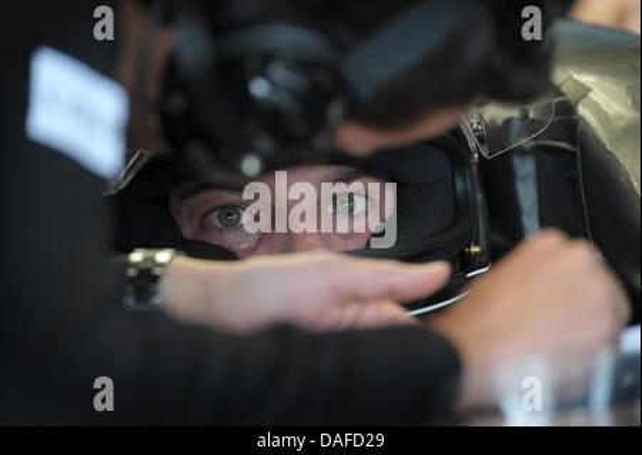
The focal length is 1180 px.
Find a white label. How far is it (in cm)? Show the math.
Pixel: (77, 111)
Opposite edges: (33, 53), (120, 170)
Apparent size = √((120 - 33)² + (170 - 53)²) = 146 px
True size ≈ 6.7 cm
Depth = focal length × true size / apparent size = 1180 × 6.7 / 146 = 54.2 cm
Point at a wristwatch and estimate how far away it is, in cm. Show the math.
Pixel: (146, 277)
Opposite edges: (133, 308), (157, 250)
Apparent size = √((157 - 133)² + (308 - 250)²) = 63 px
True size ≈ 3.5 cm
Depth = focal length × true size / apparent size = 1180 × 3.5 / 63 = 65.6 cm
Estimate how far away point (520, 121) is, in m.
0.870
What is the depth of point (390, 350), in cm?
58.0
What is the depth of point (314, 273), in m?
0.631
